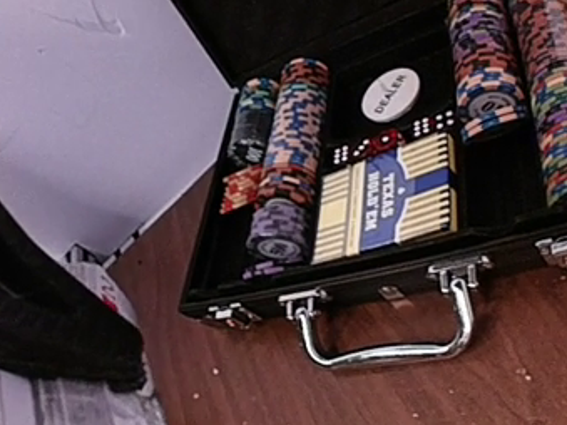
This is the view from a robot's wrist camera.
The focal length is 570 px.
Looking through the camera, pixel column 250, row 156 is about 42.3 centimetres away.
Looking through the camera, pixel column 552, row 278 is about 25.8 centimetres away.
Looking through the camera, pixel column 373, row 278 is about 29.5 centimetres away.
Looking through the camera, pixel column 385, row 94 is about 39.5 centimetres away.
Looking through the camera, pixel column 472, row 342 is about 27.0 centimetres away.
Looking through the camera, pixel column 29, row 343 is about 8.5 centimetres away.
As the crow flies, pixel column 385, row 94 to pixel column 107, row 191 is 32.1 centimetres.
